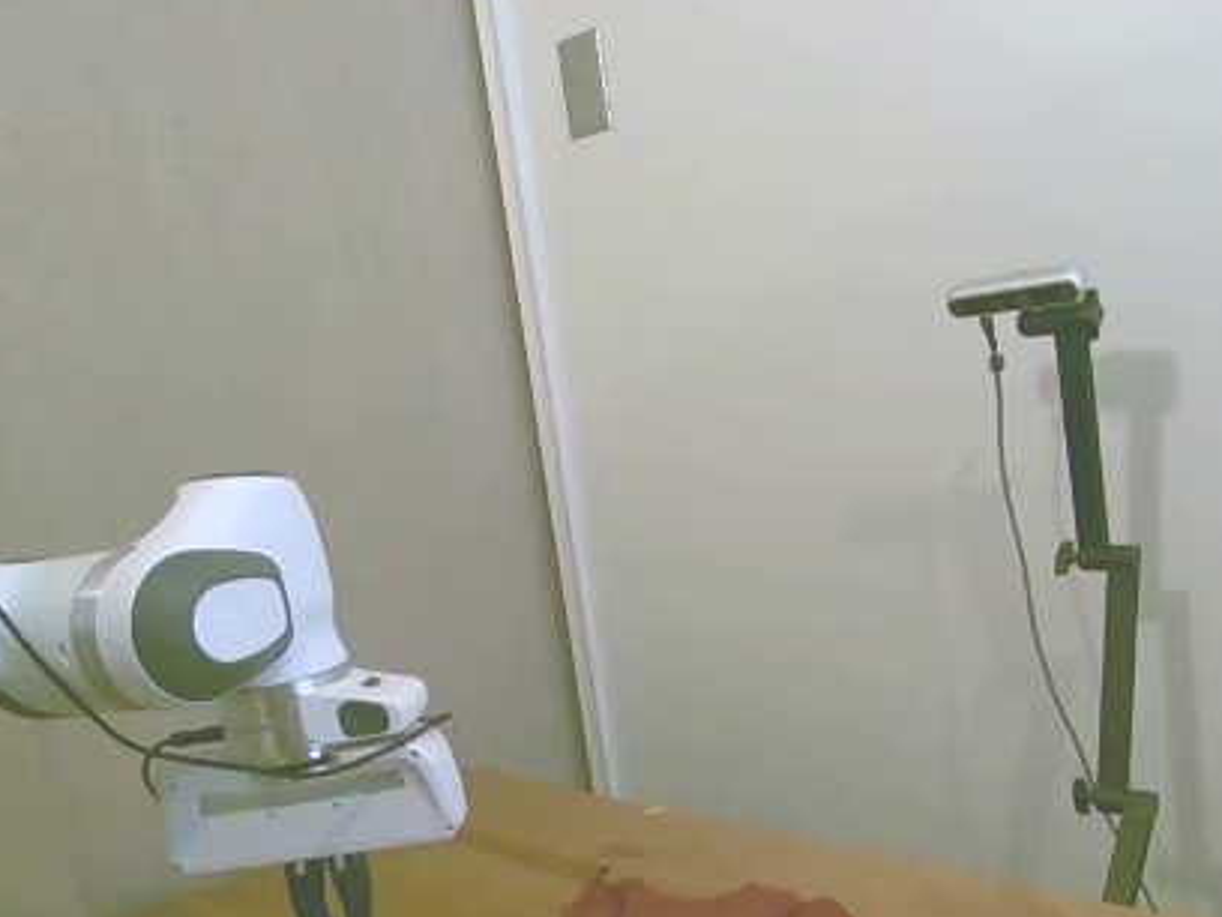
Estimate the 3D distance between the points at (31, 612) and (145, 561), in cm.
8.1
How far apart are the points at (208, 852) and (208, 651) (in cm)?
19.3
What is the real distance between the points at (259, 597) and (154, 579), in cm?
6.1
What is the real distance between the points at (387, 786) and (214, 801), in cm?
11.7
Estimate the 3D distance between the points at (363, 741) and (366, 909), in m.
0.13
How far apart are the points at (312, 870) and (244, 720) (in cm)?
11.8
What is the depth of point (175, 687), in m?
0.65
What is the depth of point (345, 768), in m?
0.77
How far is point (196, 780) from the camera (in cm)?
77.5
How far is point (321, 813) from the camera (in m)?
0.78
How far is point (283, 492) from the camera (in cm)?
73.4
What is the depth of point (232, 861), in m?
0.79
